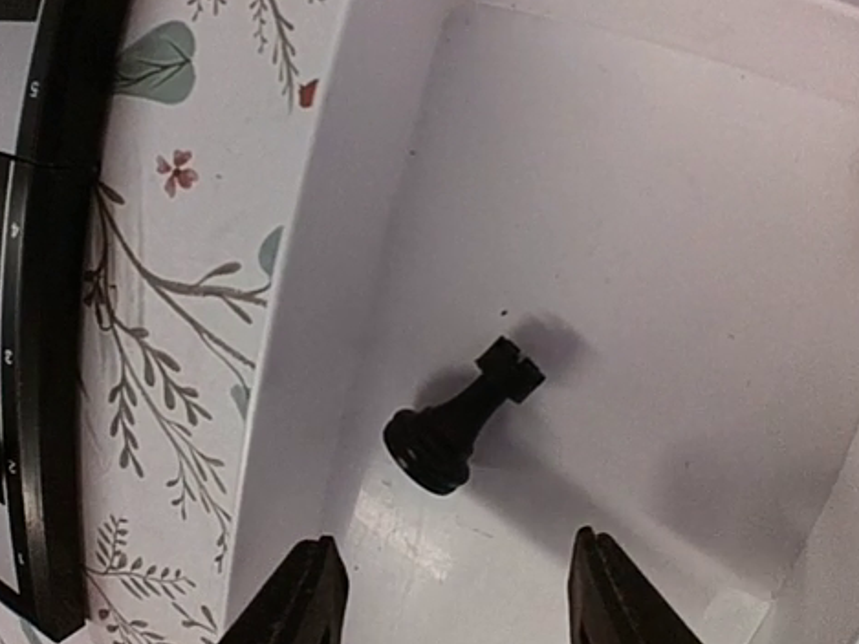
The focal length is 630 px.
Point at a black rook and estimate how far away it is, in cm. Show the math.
Position in the image: (460, 416)
Endpoints: (405, 472), (523, 355)
Size in the image = √((523 - 405)² + (472 - 355)²) = 166 px
Actual size ≈ 2.9 cm
Depth = focal length × actual size / size in the image = 630 × 2.9 / 166 = 11.0 cm
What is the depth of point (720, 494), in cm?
10.4
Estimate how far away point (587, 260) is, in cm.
10.7
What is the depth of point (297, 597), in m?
0.075
